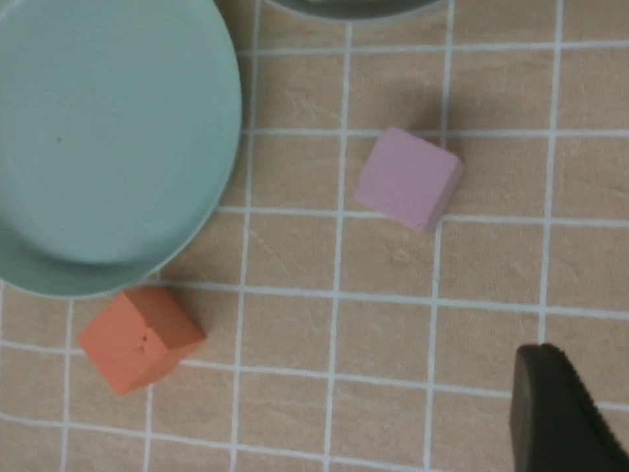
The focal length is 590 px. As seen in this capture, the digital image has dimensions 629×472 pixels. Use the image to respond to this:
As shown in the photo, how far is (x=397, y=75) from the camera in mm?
280

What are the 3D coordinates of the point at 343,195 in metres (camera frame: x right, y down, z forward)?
(0.014, -0.019, 0.286)

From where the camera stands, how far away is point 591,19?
0.835 ft

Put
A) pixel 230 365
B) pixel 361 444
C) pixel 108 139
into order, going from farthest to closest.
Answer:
1. pixel 108 139
2. pixel 230 365
3. pixel 361 444

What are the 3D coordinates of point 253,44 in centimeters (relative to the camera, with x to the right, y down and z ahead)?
(-3.0, -9.6, 30.4)

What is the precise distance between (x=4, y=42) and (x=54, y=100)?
45 mm

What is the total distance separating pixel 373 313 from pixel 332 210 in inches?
2.10

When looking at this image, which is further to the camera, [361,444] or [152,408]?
[152,408]

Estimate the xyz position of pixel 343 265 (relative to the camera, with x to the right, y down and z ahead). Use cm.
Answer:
(1.4, 1.4, 28.5)

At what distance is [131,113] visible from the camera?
321mm

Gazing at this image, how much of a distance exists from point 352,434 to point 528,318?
0.099 metres

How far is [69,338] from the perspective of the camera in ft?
1.084

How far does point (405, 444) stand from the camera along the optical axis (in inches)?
10.73

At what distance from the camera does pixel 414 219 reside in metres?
0.241

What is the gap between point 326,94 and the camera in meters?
0.290

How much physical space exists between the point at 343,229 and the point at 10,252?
17.8 cm

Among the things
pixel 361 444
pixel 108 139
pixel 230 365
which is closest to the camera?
pixel 361 444

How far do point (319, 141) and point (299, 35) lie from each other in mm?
53

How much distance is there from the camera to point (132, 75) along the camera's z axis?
321mm

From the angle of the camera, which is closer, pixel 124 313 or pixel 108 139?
pixel 124 313

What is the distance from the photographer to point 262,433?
0.968 ft
